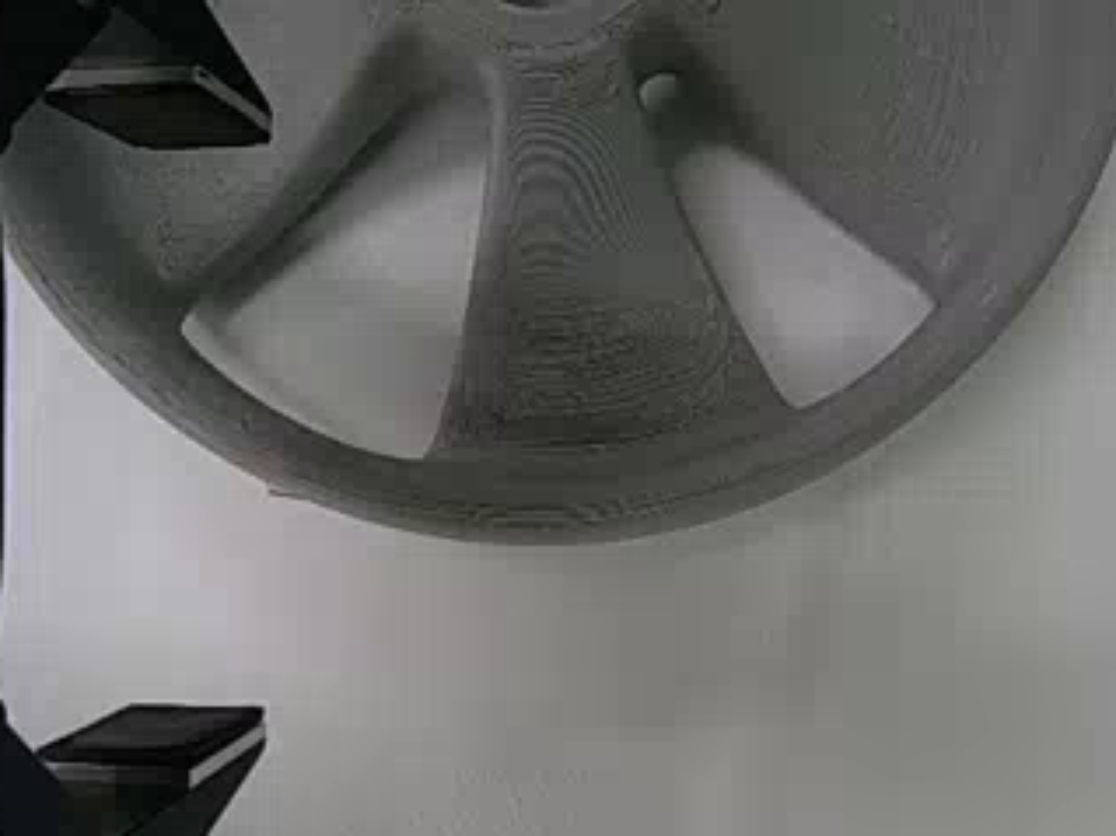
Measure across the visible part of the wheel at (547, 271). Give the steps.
True span ≈ 23.3 cm
Endpoints: (26, 271), (1044, 271)
Span in the image = 1044 - 26 = 1018 px
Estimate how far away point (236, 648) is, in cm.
21.4
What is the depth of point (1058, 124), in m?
0.179
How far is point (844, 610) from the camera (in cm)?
21.8
